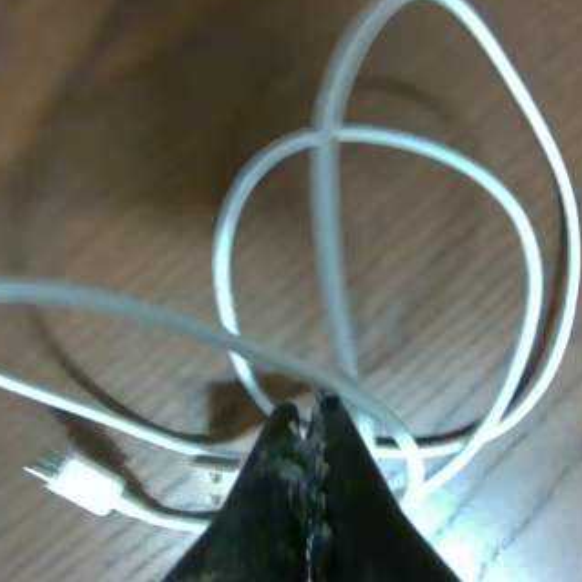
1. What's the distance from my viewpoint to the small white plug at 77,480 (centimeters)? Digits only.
16.1
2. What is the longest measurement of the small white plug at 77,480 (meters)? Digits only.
0.024
